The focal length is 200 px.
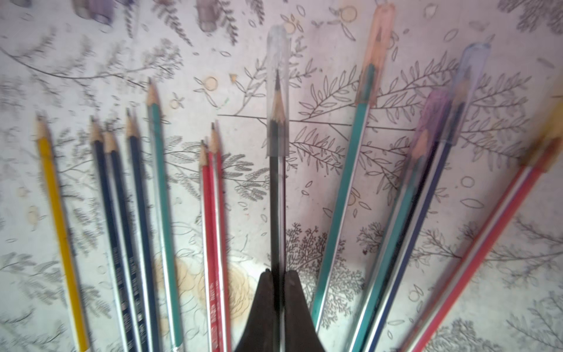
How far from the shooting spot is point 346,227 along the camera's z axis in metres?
0.119

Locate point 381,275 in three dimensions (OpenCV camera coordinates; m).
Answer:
(0.059, 0.054, 0.113)

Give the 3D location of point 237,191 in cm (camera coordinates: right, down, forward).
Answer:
(-2.6, 1.1, 12.7)

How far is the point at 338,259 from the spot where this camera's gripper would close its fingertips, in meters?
0.045

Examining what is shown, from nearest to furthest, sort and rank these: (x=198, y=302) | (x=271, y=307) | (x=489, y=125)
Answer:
(x=271, y=307), (x=489, y=125), (x=198, y=302)

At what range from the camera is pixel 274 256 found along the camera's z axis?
0.089m

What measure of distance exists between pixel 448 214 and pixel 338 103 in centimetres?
8.5

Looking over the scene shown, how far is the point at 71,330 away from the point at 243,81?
0.731 feet

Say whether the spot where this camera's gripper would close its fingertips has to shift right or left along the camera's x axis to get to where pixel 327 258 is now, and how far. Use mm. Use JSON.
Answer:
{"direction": "right", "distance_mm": 28}

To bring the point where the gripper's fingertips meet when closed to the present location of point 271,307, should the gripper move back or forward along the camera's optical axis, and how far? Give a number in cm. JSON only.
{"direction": "back", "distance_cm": 2.3}

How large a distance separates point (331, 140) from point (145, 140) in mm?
123

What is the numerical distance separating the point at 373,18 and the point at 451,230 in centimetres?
11.9

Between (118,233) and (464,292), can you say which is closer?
(464,292)

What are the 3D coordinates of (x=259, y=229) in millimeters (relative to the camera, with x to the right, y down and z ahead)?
(-12, 34, 127)

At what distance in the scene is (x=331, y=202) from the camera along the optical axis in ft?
0.392

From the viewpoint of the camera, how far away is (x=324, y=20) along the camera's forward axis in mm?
113

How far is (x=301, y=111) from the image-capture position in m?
0.118

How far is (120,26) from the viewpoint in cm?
13.2

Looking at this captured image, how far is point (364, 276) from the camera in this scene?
120 mm

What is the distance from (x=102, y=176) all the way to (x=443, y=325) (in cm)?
23.3

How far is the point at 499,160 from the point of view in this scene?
0.105 metres

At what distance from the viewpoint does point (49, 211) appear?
0.151m

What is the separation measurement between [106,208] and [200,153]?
0.080m

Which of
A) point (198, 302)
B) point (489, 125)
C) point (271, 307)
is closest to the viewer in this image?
point (271, 307)

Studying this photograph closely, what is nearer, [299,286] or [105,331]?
[299,286]

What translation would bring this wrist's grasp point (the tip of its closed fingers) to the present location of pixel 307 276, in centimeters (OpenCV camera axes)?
(1.8, 1.0, 3.0)

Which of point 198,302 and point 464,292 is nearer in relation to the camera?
point 464,292
